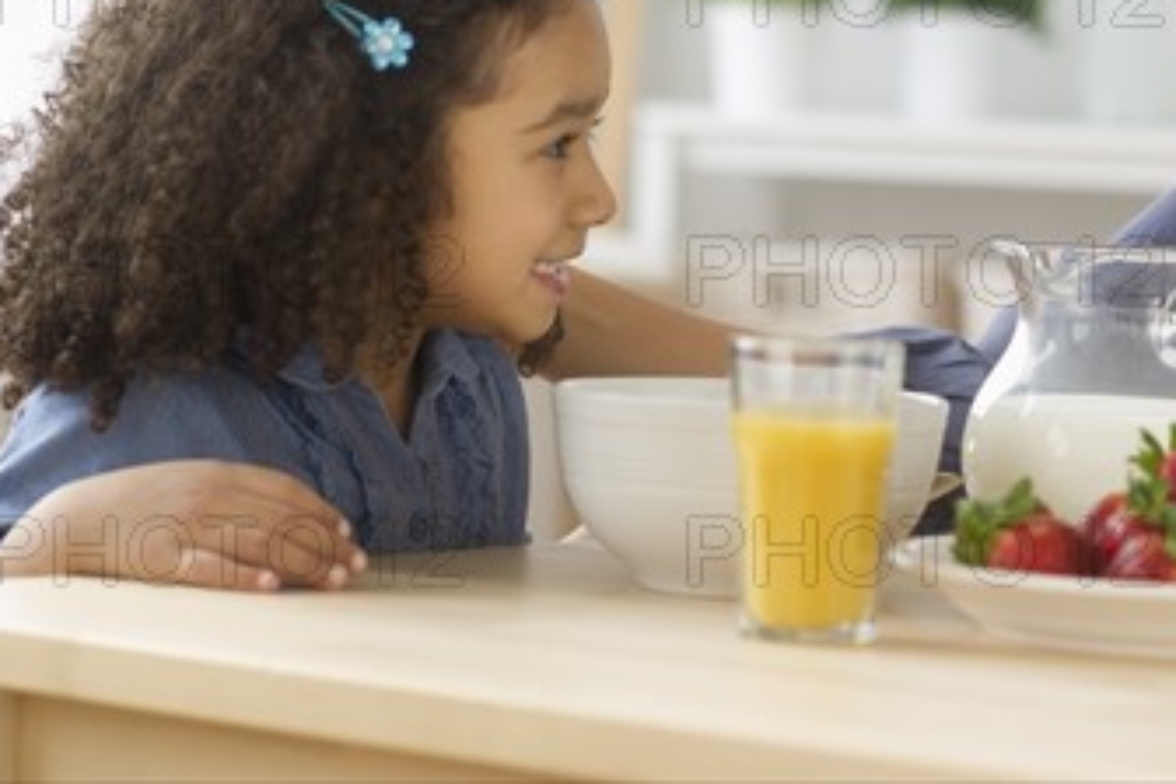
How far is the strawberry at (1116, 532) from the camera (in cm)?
240.5
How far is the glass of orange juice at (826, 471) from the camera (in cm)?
237.1
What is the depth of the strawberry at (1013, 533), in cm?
241.2
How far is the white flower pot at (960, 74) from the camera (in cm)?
544.4
